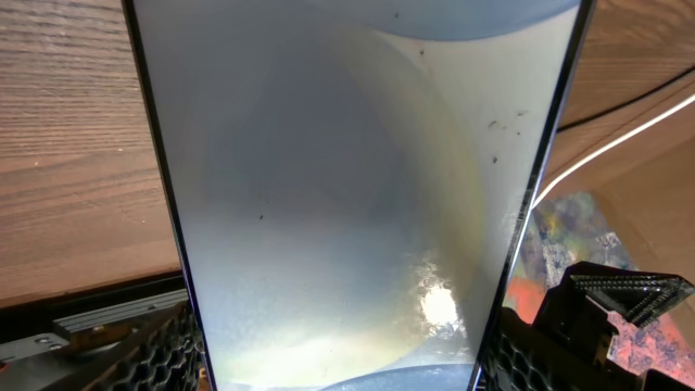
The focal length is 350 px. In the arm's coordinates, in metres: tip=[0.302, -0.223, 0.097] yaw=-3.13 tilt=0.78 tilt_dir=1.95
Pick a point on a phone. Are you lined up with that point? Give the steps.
Phone: at (355, 114)
Where the gripper would land if lowered vertically: (344, 321)
Gap right in the picture ≈ 0.013 m
Gap up in the picture ≈ 0.050 m
Picture right, in the arm's axes = (cos(yaw), sin(yaw)) = (cos(-3.13), sin(-3.13)) = (-1.000, -0.012)
Picture up, in the arm's axes = (-sin(yaw), cos(yaw)) = (0.012, -1.000)
Move = gap right * picture right + gap up * picture up = 0.013 * (-1.000, -0.012) + 0.050 * (0.012, -1.000) = (-0.012, -0.050) m
Goal = tip + move = (0.302, -0.223) + (-0.012, -0.050) = (0.290, -0.273) m
Distance to move = sqrt((-0.012)^2 + (-0.050)^2) = 0.051 m
Lined up (within 0.02 m)? 0.051 >= 0.02, so no
